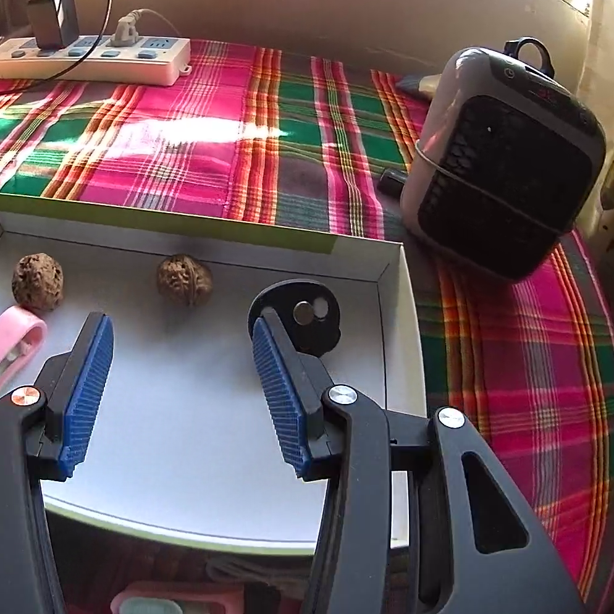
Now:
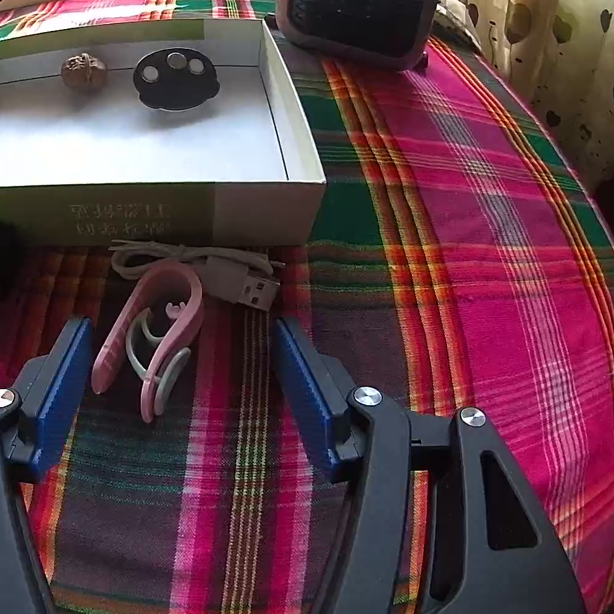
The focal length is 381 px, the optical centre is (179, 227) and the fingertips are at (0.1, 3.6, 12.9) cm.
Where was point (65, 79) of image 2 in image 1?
[159, 286]
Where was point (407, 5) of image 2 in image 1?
[544, 233]
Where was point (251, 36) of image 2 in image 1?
[383, 257]
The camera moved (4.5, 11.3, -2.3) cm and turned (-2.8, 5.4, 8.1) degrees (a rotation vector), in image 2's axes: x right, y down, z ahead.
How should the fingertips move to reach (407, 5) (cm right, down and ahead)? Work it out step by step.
Same point in image 1: (544, 233)
Lens distortion: too large to triangulate
Estimated depth: about 18.4 cm
Right of the camera: about 14.9 cm
Down from the camera: about -14.5 cm
Offset = (right, down, depth) - fingertips = (14.9, -14.5, 18.4) - (0.1, 3.6, 12.9) = (14.8, -18.1, 5.5) cm
Between the fingers? no
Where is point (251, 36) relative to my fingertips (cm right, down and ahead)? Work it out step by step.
Same point in image 1: (383, 257)
Lens distortion: too large to triangulate
Estimated depth: about 21.4 cm
Right of the camera: about 4.5 cm
Down from the camera: about -12.0 cm
Offset = (right, down, depth) - fingertips = (4.5, -12.0, 21.4) - (0.1, 3.6, 12.9) = (4.4, -15.6, 8.5) cm
Between the fingers? no
